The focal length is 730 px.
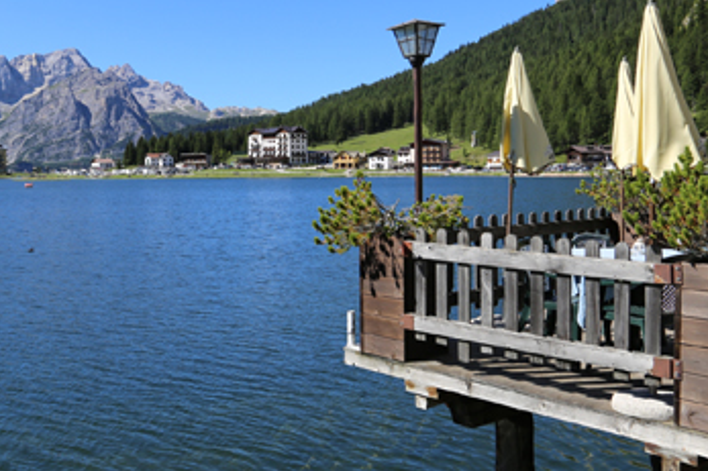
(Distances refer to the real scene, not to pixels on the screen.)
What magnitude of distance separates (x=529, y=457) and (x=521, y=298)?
7.65 ft

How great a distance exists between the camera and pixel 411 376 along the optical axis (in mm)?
9671

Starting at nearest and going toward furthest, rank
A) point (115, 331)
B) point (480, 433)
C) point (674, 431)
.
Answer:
point (674, 431)
point (480, 433)
point (115, 331)

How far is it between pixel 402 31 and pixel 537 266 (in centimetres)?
678

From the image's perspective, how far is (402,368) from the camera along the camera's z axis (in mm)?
9721

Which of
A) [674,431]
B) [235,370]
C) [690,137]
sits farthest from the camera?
[235,370]

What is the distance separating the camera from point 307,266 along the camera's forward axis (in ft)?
142

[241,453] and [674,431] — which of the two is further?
[241,453]

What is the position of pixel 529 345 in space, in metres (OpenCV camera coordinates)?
(1.96, 1.23, 8.84)

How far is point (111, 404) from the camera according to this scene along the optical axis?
1790cm

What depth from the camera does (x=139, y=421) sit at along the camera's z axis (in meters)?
16.8

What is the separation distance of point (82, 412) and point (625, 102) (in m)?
13.8

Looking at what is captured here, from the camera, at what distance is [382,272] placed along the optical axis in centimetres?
988

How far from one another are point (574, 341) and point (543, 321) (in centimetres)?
40

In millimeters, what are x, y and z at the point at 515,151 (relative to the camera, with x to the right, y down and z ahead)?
(2925, -1569, 13849)

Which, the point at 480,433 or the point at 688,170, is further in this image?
the point at 480,433

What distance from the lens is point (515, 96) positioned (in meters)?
13.7

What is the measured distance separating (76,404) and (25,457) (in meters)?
3.36

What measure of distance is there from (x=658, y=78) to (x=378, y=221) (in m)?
4.73

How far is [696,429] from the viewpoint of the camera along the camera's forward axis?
7410mm

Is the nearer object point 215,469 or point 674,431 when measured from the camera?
point 674,431

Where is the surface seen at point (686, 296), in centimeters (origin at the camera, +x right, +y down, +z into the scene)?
(301, 53, 722)

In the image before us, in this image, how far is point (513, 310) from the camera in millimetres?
8888
